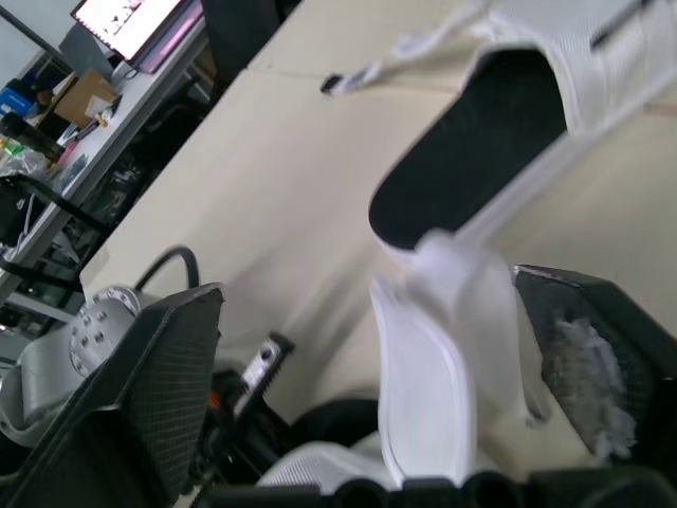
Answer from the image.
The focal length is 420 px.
Between the surface at (578,288) and the surface at (11,243), the object deeper in the scene is the surface at (11,243).
In this image, the depth of the surface at (187,148) is roughly 61.3 cm.
By my estimate, the surface at (183,72) is 124.5 cm from the camera.
The segment joining the surface at (269,427) and the surface at (604,329) has a length of 18.7 cm.
